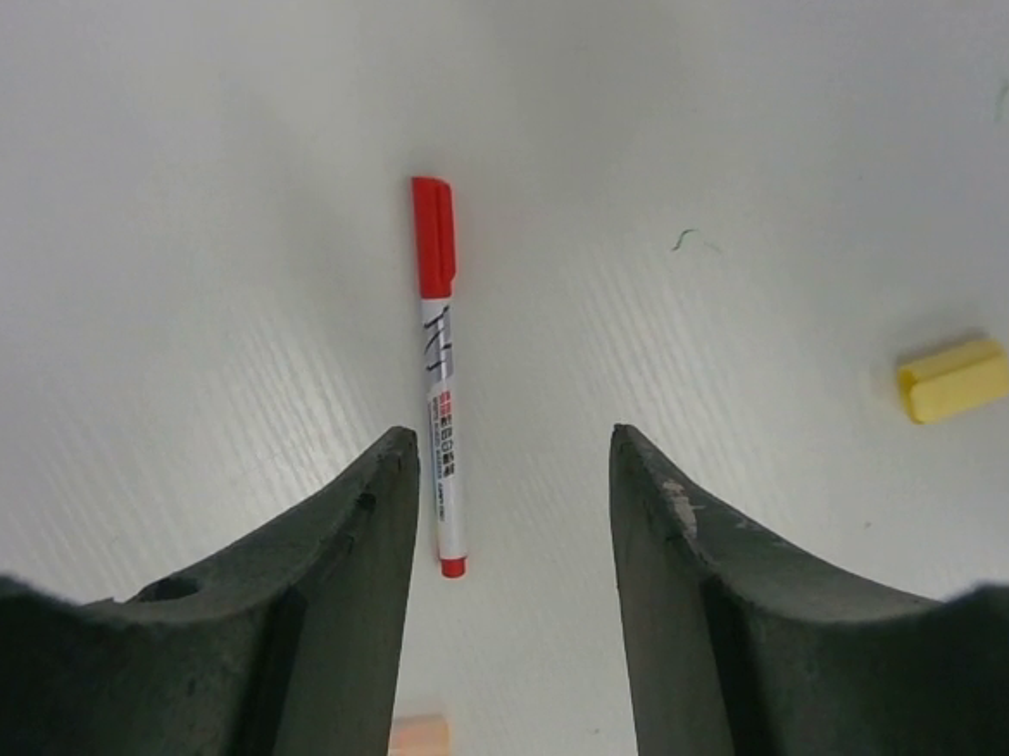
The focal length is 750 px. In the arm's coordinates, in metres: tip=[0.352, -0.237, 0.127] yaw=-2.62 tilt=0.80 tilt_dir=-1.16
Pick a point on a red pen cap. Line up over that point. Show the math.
Red pen cap: pixel (432, 190)
Going straight down, the gripper lands at: (480, 367)
Error right in the image ≈ -0.016 m
Error up in the image ≈ 0.061 m
Image right, in the arm's axes = (cos(yaw), sin(yaw)) = (cos(-2.62), sin(-2.62)) = (-0.867, -0.498)
Image up, in the arm's axes = (-sin(yaw), cos(yaw)) = (0.498, -0.867)
Move = error right × image right + error up × image up = -0.016 × (-0.867, -0.498) + 0.061 × (0.498, -0.867) = (0.044, -0.045) m
Goal = tip + move = (0.352, -0.237) + (0.044, -0.045) = (0.396, -0.282) m
Distance to move = √(0.044² + (-0.045)²) = 0.063 m
Already lined up (within 0.02 m)? 0.063 ≥ 0.02, so no
